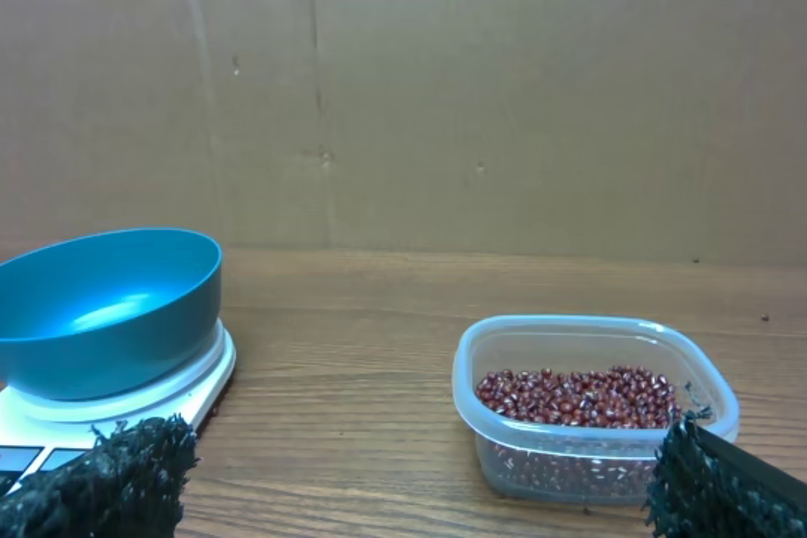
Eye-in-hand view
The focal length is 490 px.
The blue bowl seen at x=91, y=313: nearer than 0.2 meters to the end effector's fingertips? No
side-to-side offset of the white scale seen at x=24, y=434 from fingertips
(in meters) left by 0.264
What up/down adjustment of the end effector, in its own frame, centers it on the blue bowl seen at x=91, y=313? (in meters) down by 0.131
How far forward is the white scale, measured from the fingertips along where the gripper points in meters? 0.166
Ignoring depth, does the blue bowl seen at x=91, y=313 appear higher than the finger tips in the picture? Yes
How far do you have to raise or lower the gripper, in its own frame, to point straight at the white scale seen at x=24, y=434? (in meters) down by 0.159
